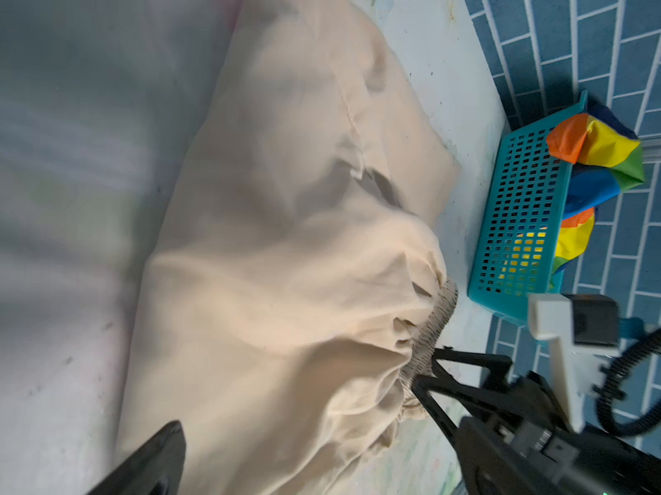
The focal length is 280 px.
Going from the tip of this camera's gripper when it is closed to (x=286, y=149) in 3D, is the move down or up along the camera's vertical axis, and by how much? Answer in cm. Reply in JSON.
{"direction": "up", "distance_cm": 10.1}

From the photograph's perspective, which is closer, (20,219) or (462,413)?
(20,219)

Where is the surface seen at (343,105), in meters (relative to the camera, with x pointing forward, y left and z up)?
(0.163, -0.007, 0.074)

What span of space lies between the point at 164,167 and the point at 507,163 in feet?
1.77

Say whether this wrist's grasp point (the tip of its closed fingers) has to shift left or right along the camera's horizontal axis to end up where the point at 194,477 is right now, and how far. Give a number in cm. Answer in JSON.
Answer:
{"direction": "left", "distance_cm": 6.7}

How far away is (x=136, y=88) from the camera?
119 millimetres

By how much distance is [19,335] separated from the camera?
0.314 feet

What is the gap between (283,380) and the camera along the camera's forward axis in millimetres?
162

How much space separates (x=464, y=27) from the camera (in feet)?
1.19

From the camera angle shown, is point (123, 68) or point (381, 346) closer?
point (123, 68)

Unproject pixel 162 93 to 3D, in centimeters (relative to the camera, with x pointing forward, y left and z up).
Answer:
(12.6, 7.5, 6.4)

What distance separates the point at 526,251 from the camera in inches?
16.96

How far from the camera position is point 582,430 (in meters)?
0.20

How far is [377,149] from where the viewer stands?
8.02 inches

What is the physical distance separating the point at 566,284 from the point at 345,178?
0.71 meters

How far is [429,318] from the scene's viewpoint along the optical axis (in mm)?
249

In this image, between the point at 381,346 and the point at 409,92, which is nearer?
the point at 381,346

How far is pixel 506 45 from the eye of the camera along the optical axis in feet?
1.43

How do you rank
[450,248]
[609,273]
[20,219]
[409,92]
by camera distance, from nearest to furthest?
1. [20,219]
2. [409,92]
3. [450,248]
4. [609,273]

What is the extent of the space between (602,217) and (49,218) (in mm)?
860

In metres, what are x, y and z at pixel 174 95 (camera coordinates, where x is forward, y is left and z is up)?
(0.129, 0.072, 0.064)

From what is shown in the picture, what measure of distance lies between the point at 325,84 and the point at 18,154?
0.425ft

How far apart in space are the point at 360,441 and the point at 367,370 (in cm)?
5.5

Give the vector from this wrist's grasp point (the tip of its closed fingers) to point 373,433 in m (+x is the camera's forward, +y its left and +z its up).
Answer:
(0.115, -0.037, -0.076)

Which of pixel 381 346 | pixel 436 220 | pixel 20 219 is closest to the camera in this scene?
pixel 20 219

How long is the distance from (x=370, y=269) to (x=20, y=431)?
16.9cm

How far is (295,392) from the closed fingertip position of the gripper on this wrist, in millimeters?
83
